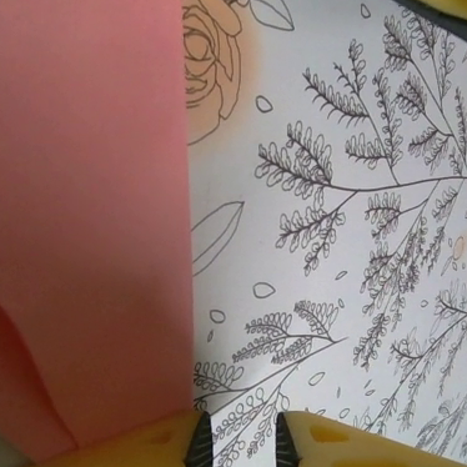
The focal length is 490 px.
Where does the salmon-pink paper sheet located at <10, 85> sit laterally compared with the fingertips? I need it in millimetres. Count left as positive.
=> 28
